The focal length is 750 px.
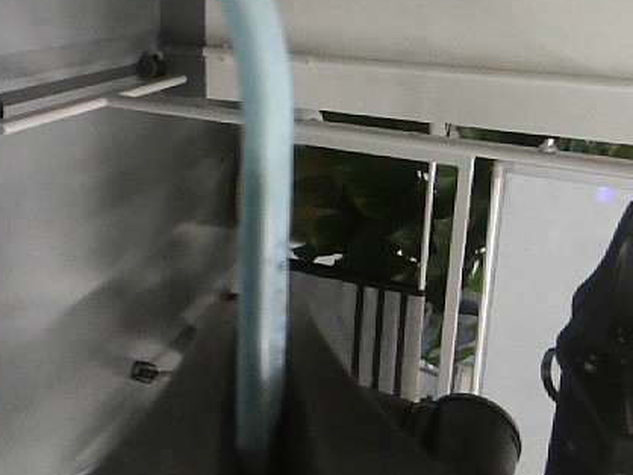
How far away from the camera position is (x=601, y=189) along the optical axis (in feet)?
3.743

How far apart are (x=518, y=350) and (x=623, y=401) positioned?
2.942 feet

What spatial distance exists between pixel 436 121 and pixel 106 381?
0.897m

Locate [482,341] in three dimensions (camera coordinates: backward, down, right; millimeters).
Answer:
(-1278, 168, 270)

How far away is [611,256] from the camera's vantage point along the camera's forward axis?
1.290 ft

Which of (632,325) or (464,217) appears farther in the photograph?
(464,217)

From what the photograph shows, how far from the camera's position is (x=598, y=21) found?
131.3cm

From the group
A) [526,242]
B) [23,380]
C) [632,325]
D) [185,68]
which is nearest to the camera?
[632,325]

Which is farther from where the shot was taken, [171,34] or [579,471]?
[171,34]

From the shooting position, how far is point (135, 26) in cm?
146.7

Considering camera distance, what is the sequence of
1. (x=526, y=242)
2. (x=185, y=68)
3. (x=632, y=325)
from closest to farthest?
(x=632, y=325) → (x=526, y=242) → (x=185, y=68)

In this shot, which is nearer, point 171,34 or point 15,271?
point 15,271

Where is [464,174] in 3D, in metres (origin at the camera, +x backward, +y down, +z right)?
(-1.177, -0.099, 0.229)

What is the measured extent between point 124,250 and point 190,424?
1575 millimetres

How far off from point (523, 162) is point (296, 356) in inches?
42.93

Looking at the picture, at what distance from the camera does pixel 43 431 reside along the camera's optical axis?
1465 mm

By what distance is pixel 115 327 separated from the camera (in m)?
1.627

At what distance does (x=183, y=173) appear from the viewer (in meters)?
1.781

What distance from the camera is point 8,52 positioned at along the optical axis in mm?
1165

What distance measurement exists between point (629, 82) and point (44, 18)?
3.350 ft

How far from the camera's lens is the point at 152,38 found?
153.2cm

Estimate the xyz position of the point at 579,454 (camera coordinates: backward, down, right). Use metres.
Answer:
(-0.406, 0.109, 0.132)

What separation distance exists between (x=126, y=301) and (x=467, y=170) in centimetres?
84.9
